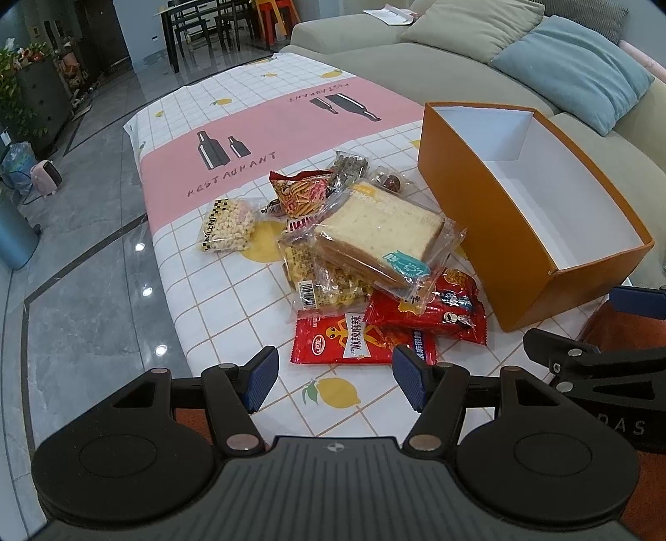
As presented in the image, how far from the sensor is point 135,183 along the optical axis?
122.5 centimetres

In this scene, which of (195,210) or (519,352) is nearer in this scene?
(519,352)

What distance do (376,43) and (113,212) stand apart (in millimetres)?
1323

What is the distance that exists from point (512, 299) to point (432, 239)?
4.18 inches

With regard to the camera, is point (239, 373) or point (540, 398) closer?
point (540, 398)

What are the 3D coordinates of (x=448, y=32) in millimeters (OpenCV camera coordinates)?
(414, -883, 804)

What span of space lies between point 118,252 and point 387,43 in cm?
133.8

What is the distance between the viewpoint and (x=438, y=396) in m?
0.079

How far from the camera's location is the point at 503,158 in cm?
46.6

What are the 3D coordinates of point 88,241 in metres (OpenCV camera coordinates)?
(-1.065, -0.156, 1.036)

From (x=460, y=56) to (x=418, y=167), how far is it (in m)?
0.751

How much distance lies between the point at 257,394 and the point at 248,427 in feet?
0.138

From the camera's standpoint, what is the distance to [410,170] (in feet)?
1.516

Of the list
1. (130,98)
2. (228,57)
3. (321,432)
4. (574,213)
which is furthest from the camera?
(228,57)

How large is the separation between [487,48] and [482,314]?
98.3 centimetres

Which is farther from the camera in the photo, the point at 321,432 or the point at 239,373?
the point at 321,432

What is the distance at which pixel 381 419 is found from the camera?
0.267m

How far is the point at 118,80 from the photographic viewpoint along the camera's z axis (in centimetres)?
283.1

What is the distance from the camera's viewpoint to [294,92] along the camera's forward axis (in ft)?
2.208

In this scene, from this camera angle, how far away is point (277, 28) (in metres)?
2.225

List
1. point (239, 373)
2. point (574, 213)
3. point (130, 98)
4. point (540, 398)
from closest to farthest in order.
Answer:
point (540, 398), point (239, 373), point (574, 213), point (130, 98)

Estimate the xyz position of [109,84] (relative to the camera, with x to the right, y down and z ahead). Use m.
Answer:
(-3.146, -2.720, 2.868)

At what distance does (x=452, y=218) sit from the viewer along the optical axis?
0.384 meters
